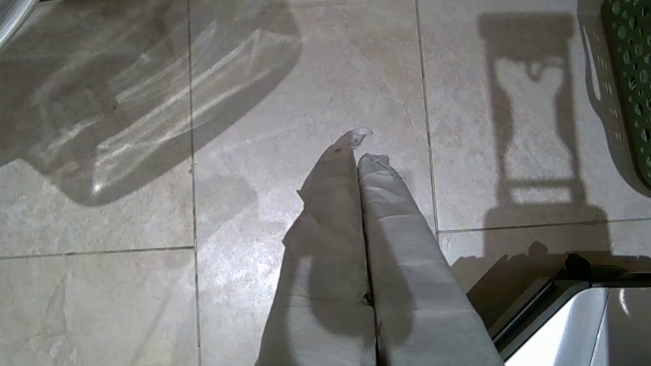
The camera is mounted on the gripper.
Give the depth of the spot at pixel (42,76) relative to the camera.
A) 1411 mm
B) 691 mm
B) 691 mm
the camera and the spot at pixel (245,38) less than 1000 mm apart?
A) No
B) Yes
B) Yes
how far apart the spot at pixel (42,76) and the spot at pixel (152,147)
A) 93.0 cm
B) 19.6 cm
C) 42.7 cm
B) 19.6 cm
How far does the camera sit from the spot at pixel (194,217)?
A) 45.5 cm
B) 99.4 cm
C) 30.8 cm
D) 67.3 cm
D) 67.3 cm
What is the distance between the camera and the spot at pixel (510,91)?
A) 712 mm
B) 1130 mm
A) 712 mm
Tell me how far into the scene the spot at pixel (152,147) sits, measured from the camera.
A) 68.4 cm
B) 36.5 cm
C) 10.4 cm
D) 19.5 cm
A) 68.4 cm
